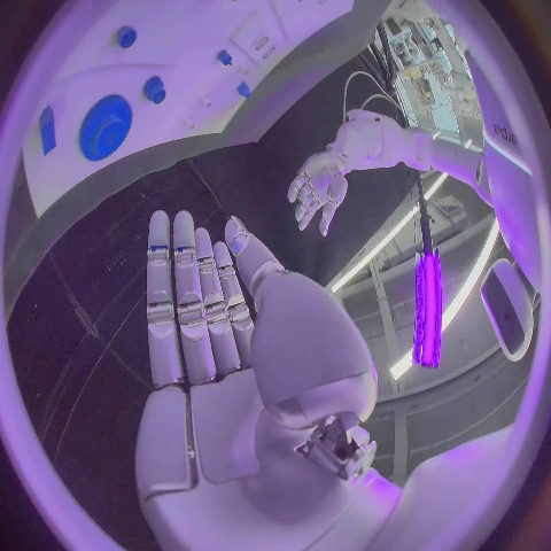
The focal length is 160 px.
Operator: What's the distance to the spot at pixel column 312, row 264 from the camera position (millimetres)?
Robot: ~1304 mm
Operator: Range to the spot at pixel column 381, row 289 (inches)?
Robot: ~89.5 in
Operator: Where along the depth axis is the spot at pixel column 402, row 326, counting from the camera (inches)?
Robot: ~80.5 in
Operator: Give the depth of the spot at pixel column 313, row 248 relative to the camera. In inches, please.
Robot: ~48.7 in
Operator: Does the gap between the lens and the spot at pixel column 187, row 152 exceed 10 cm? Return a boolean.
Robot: true
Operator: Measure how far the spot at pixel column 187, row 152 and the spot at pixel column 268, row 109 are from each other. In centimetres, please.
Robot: ~32.0 cm
